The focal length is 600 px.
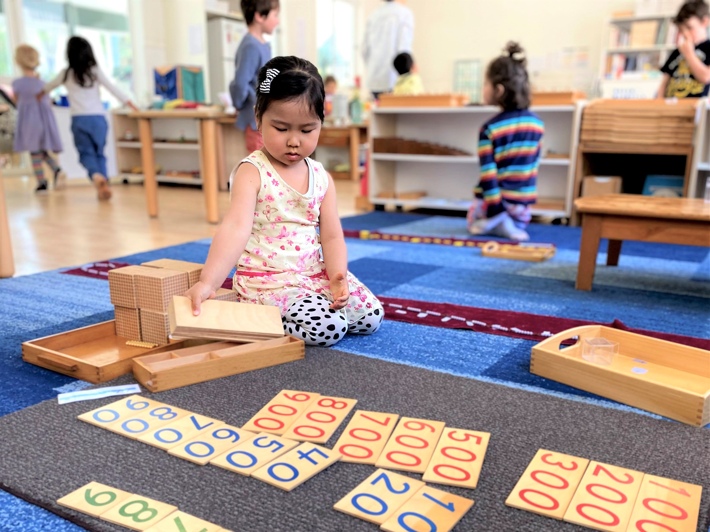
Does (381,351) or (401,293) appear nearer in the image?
(381,351)

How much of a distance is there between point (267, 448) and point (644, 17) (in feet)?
21.7

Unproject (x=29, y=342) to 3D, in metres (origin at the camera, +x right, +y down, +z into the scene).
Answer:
(-0.74, 0.17, 1.37)

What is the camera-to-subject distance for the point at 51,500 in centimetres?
85

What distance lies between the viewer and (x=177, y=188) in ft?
19.1

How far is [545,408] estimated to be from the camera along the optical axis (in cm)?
116

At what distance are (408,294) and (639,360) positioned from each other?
0.80 meters

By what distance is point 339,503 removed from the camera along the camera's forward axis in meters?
0.84

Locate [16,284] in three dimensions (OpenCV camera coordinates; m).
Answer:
(-1.19, 0.06, 2.11)

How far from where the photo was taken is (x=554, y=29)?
6801 millimetres

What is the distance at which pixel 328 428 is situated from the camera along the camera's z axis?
106 centimetres

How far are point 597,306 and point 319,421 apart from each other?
1.17 m

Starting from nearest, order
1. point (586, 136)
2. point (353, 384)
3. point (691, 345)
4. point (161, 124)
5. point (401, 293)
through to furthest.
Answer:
point (353, 384)
point (691, 345)
point (401, 293)
point (586, 136)
point (161, 124)

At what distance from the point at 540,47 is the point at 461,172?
3.54m

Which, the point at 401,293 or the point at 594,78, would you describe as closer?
the point at 401,293

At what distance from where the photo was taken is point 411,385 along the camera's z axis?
49.6 inches

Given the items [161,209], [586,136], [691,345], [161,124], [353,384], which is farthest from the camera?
[161,124]

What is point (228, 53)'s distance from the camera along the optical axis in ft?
22.6

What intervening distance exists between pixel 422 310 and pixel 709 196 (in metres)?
1.30

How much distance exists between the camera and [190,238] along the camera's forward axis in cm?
305

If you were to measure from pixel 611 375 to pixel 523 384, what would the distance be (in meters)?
0.18

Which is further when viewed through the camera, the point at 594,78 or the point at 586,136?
the point at 594,78

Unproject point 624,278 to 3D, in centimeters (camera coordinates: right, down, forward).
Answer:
(103, 5, 229)
